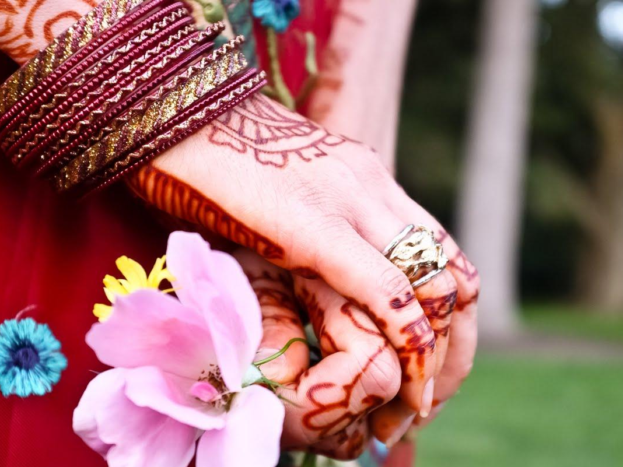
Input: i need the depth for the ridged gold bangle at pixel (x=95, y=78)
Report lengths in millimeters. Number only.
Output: 354
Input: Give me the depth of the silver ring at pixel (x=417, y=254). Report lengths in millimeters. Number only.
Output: 366
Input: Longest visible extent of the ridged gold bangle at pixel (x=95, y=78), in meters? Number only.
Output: 0.066
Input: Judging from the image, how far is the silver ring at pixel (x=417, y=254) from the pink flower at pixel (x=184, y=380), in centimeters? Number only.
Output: 7.7
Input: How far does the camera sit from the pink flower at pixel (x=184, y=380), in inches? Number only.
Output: 14.0
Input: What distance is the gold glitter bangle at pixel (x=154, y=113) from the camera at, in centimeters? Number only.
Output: 35.7
